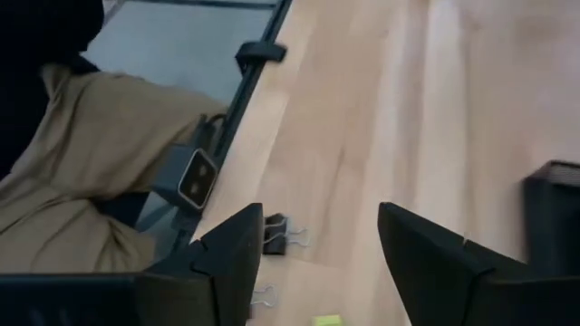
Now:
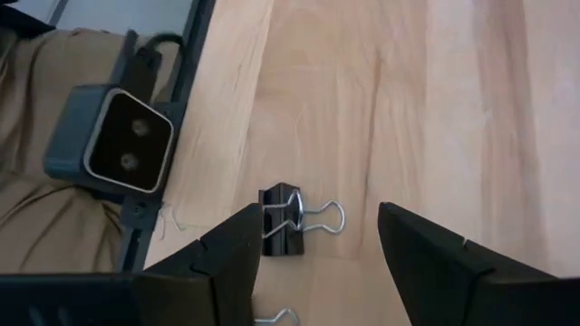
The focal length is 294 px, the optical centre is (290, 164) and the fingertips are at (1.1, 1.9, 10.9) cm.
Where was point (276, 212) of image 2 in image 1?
[273, 229]
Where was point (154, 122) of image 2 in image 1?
[209, 168]
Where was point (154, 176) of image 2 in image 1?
[202, 199]
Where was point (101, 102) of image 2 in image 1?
[191, 155]
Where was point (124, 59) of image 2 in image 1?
[199, 130]
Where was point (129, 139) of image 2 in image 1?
[196, 176]
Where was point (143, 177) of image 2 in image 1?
[197, 198]
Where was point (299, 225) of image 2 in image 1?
[285, 236]
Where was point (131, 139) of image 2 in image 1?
[197, 176]
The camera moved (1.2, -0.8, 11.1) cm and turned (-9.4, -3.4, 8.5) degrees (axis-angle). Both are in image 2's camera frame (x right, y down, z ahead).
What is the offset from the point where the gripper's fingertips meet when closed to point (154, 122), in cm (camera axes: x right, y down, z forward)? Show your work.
Match in image 1: (209, 168)
Lens distortion: small
Without the rotation = (209, 168) rotated by (9.4, 3.4, -8.5) degrees = (225, 131)
Shift in x = 225 - 154 = 71 px
Pixels from centre = 225 - 290 = -65 px
Depth = (focal length * move right - pixels from centre * move ahead) / shift = (294 * 1.2 - (-65) * 11.1) / 71 = (352.8 - (-721.5)) / 71 = 1074.3 / 71 = 15.1 cm
Right of the camera = (x - centre x) * depth / focal length = (154 - 290) * 15.1 / 294 = -7.0 cm
Down from the camera = (y - centre y) * depth / focal length = (122 - 164) * 15.1 / 294 = -2.2 cm
Offset = (right, down, depth) - fingertips = (-7.0, -2.2, 15.1) - (1.1, 1.9, 10.9) = (-8.1, -4.1, 4.2) cm
Would the fingertips close on that exact spot? no
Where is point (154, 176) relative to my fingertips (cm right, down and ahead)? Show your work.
Match in image 1: (202, 199)
Lens distortion: small
Without the rotation = (202, 199) rotated by (9.4, 3.4, -8.5) degrees = (224, 162)
Shift in x = 224 - 154 = 70 px
Pixels from centre = 224 - 290 = -66 px
Depth = (focal length * move right - pixels from centre * move ahead) / shift = (294 * 1.2 - (-66) * 11.1) / 70 = (352.8 - (-732.6)) / 70 = 1085.4 / 70 = 15.5 cm
Right of the camera = (x - centre x) * depth / focal length = (154 - 290) * 15.5 / 294 = -7.2 cm
Down from the camera = (y - centre y) * depth / focal length = (176 - 164) * 15.5 / 294 = 0.6 cm
Offset = (right, down, depth) - fingertips = (-7.2, 0.6, 15.5) - (1.1, 1.9, 10.9) = (-8.3, -1.3, 4.6) cm
Would the fingertips close on that exact spot? no
